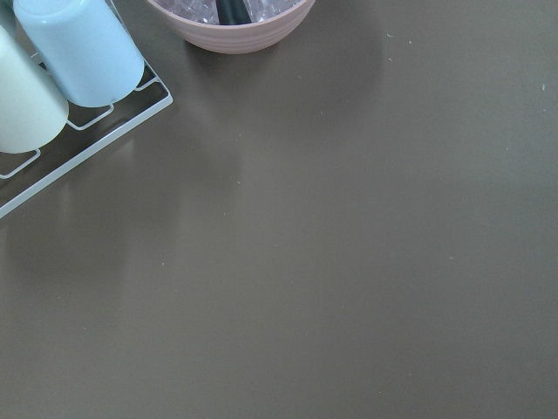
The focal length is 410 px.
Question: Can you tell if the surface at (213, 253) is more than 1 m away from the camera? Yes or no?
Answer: no

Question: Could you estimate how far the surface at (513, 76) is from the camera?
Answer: The depth is 0.45 m.

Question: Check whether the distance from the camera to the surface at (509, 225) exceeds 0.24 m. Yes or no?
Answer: yes

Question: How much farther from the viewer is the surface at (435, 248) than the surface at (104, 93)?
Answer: By about 0.07 m.

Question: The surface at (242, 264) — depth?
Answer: It's 0.40 m away.

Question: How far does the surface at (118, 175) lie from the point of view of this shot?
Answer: Estimated at 0.42 m.

